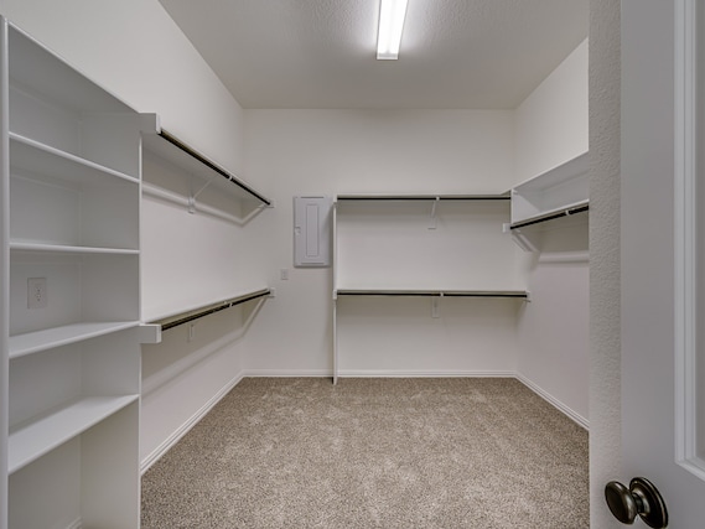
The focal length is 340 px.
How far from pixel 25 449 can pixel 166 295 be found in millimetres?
1147

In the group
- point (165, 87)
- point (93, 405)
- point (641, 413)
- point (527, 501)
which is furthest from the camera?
point (165, 87)

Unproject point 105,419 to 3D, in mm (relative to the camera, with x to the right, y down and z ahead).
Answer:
(-1052, 663, 1501)

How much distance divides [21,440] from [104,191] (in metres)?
0.96

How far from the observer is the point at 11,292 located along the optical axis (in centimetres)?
125

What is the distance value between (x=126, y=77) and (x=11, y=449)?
1.70 meters

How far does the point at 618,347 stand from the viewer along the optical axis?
0.60 metres

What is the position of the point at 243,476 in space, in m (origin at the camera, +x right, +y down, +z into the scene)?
(-0.59, 1.15, 1.89)

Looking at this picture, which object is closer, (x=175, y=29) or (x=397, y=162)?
(x=175, y=29)

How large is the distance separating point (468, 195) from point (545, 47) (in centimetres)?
123

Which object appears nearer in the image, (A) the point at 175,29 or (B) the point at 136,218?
(B) the point at 136,218

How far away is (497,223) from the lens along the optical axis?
11.2ft

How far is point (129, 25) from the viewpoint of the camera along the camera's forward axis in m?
1.84

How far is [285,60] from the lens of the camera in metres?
2.67

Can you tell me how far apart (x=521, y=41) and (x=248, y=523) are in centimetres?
331

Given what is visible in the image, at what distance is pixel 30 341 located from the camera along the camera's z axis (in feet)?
3.80

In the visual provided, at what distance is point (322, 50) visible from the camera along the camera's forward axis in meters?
2.53

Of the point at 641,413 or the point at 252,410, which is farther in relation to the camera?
the point at 252,410

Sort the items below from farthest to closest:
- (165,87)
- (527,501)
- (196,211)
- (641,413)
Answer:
(196,211), (165,87), (527,501), (641,413)

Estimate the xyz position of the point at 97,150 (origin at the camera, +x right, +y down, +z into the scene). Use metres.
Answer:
(-1.09, -0.49, 1.50)

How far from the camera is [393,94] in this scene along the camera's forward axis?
124 inches

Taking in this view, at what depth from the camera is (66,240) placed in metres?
1.44

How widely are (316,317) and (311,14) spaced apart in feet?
8.19
